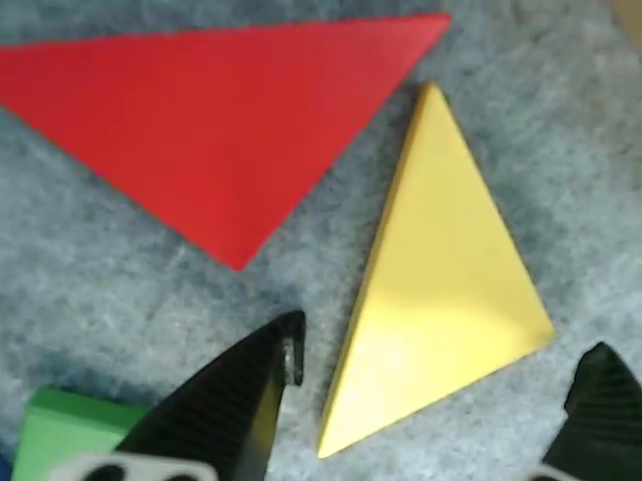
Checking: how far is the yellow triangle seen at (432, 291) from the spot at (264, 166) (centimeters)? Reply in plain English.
About 4.9cm apart.
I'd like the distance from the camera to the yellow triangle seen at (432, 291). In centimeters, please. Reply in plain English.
Around 10.8cm.
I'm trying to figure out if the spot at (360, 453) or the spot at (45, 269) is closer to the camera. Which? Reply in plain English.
The closer one is the spot at (45, 269).
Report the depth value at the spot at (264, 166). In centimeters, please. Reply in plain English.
The depth is 9.5cm.
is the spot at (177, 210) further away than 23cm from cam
No
